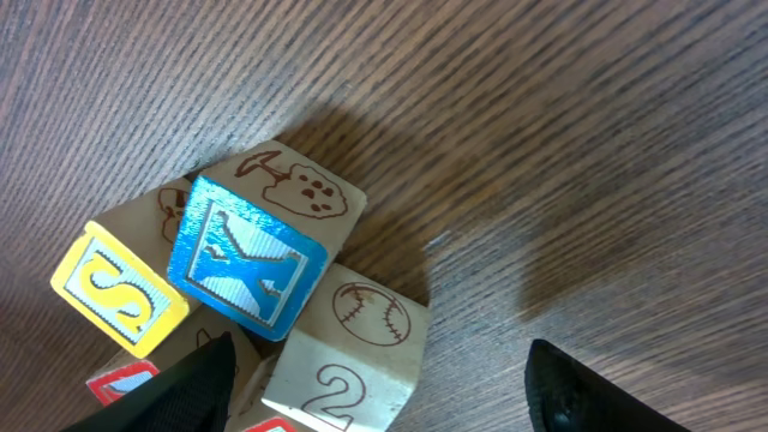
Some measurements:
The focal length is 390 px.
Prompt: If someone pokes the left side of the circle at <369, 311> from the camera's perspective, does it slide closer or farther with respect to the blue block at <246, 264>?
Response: Farther.

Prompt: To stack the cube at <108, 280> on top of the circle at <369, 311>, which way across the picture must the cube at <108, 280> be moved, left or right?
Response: Right.

